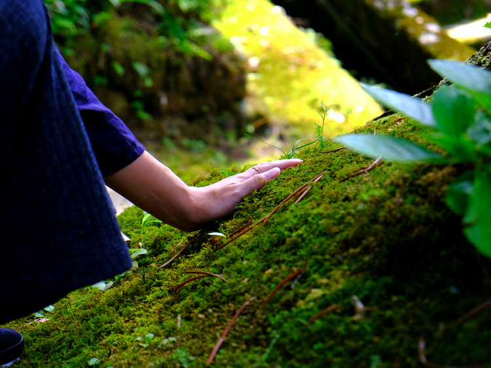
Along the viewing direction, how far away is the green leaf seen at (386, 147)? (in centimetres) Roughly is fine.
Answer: About 54 centimetres
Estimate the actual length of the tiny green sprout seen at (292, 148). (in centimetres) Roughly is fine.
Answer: About 12 centimetres
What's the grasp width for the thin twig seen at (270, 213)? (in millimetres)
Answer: About 4 millimetres
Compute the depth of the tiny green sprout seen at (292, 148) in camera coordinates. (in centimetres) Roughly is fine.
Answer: About 89 centimetres
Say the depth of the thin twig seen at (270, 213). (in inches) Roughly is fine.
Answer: About 29 inches
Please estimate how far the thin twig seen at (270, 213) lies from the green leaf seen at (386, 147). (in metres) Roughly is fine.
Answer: About 0.24 metres
